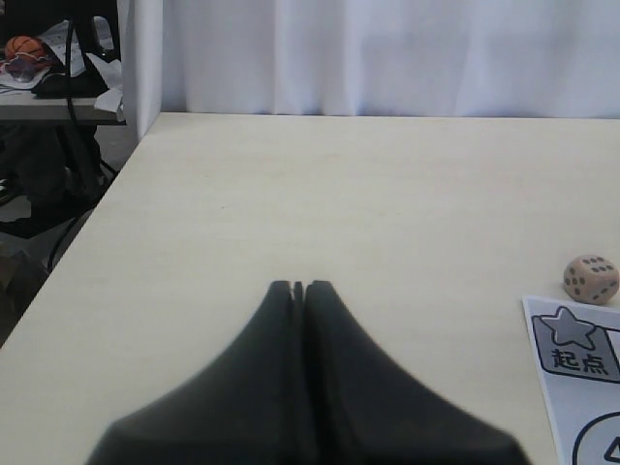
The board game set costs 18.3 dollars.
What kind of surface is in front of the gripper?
A plain, pale tabletop
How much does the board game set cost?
The board game set costs 18.3 dollars.
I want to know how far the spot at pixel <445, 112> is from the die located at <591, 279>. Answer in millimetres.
373 millimeters
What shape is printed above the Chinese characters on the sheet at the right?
Star
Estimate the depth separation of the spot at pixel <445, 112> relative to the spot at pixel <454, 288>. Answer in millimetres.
287 millimeters
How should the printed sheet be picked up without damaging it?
Lift it gently by an edge, without creasing it
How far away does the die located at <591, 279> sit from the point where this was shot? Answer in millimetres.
358 millimeters
